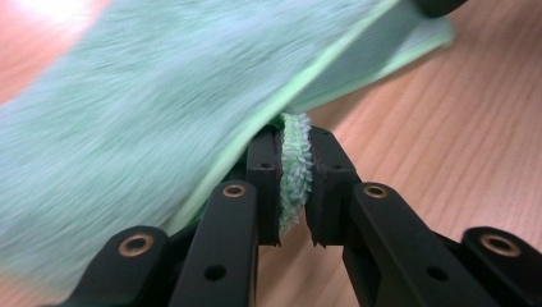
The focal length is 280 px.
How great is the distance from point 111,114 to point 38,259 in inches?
2.45

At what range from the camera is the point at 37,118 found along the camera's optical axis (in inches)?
4.93

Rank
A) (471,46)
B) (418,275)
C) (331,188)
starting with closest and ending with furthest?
1. (418,275)
2. (331,188)
3. (471,46)

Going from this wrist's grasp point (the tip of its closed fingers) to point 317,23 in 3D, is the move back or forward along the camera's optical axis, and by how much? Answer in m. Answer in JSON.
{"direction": "forward", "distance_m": 0.018}

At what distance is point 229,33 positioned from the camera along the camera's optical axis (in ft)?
0.451

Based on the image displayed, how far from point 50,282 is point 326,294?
98mm

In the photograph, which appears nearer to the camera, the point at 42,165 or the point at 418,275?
the point at 418,275

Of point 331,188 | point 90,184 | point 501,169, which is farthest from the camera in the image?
point 501,169

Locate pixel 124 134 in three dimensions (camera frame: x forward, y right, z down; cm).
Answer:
(11.8, -6.3, -0.8)

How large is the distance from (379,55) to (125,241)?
137 mm

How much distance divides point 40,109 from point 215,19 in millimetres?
97

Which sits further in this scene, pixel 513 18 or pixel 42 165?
pixel 513 18

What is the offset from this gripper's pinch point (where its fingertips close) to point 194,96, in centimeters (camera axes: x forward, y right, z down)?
(0.9, -4.3, -2.7)

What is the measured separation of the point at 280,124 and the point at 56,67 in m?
0.126

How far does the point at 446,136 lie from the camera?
0.135m

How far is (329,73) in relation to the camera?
0.425 ft

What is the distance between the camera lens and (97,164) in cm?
11.1

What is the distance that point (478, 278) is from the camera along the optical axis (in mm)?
56

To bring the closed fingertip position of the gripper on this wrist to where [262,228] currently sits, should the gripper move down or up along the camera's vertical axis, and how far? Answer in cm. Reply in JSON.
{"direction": "down", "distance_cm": 2.0}

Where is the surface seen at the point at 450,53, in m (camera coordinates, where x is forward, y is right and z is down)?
(0.157, 0.102, -0.057)

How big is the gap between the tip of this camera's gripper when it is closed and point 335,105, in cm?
4.1

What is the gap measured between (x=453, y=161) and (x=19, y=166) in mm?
188

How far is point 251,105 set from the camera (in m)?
0.109

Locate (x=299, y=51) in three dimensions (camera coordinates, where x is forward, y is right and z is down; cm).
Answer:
(11.9, 1.2, -4.4)

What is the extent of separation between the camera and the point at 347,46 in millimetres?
123

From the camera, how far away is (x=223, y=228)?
6.2cm

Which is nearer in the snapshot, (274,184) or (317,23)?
(274,184)
